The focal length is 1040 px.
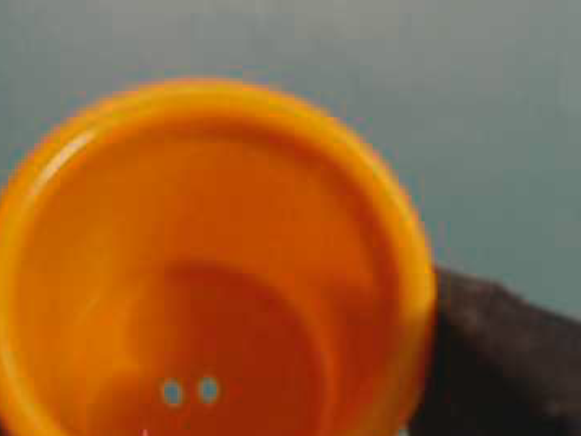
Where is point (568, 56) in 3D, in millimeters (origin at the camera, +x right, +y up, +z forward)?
(73, 42, 279)

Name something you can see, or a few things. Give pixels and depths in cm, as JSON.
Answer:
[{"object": "cup", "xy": [202, 305], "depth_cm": 15.6}]

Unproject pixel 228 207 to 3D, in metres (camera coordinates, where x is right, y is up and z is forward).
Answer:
(-0.009, 0.002, 0.149)

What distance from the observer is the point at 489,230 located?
259mm

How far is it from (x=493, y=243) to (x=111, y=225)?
13.4cm

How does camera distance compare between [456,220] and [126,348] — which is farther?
[456,220]

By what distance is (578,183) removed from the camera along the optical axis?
266 millimetres

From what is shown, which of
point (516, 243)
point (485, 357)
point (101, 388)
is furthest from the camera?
point (516, 243)

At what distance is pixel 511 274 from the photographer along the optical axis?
256mm

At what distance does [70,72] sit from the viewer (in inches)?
10.52

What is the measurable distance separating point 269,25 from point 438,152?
0.056 meters

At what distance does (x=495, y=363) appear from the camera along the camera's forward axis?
10.5cm

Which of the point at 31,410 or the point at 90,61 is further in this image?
the point at 90,61

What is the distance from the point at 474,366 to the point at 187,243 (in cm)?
5.6

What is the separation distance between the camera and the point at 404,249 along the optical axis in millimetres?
131

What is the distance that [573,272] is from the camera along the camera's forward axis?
10.16 inches

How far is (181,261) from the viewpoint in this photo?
15.5 centimetres

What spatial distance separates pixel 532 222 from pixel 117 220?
0.465 feet
